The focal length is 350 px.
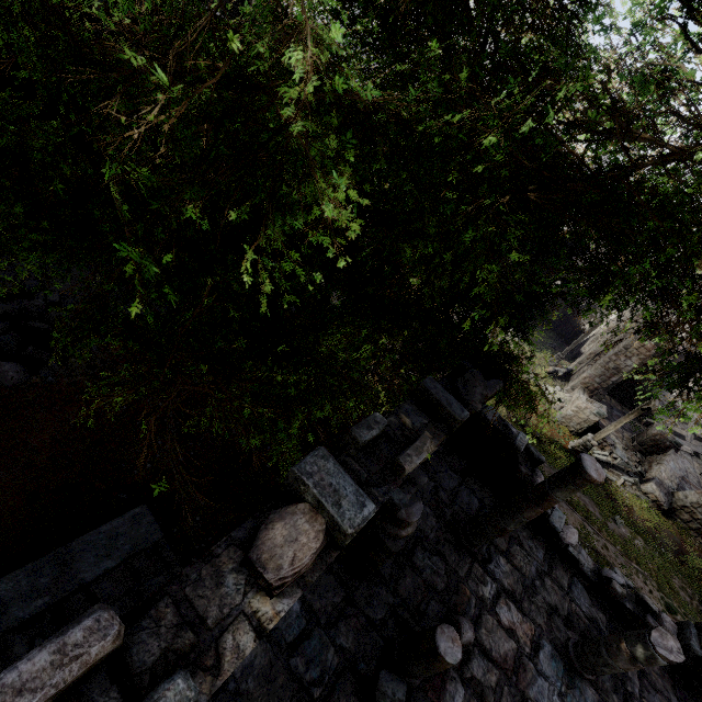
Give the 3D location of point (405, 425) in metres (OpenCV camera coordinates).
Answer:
(0.72, 0.98, 4.63)

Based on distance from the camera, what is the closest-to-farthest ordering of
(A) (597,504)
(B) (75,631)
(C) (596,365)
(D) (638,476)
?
(B) (75,631) → (A) (597,504) → (D) (638,476) → (C) (596,365)

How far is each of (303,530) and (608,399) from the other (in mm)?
30749

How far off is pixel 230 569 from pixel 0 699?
1224 millimetres

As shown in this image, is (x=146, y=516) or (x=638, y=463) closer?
(x=146, y=516)

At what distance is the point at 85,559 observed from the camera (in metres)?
5.81

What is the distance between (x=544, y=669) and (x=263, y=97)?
11757mm

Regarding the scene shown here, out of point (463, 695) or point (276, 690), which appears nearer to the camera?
point (276, 690)

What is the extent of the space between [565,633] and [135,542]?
10.2 metres

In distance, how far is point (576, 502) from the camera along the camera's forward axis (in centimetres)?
1557

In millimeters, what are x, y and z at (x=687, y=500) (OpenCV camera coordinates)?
(17345, 7725, 18109)

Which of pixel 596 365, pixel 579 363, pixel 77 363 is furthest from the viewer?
pixel 579 363

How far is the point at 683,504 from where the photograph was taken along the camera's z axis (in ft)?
59.4

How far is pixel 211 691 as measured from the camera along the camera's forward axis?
214cm

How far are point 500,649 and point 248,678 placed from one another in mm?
5568

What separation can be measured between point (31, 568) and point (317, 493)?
5.67 meters

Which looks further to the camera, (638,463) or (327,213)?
(638,463)

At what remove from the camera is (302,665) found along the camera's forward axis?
6.03 meters

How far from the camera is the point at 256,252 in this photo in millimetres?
6594

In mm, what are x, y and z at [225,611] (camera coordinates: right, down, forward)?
(-869, 1802, 2428)

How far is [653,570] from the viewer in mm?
14734

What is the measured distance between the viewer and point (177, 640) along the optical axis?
2.22 metres

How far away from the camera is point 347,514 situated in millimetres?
3057
